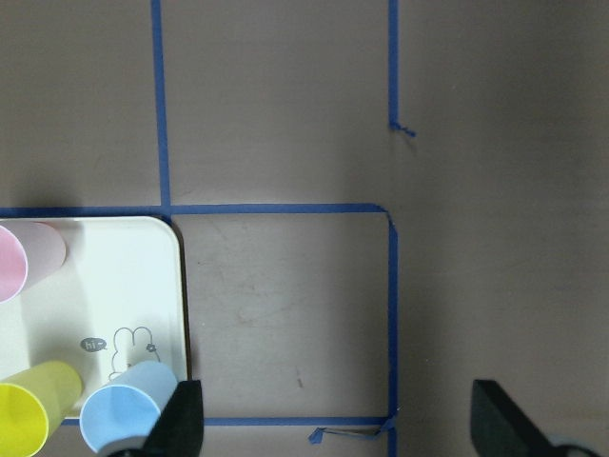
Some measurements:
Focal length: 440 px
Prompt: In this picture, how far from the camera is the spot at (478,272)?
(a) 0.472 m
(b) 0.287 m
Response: a

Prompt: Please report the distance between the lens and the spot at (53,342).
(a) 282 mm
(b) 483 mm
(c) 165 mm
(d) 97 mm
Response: b

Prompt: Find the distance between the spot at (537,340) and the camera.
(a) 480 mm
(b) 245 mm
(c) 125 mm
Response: a

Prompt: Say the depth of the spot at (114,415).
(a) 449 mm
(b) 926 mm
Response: a

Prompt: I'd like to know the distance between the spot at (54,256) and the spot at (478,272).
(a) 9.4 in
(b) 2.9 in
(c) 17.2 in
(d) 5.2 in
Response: c

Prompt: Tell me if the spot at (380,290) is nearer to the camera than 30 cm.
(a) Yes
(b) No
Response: b

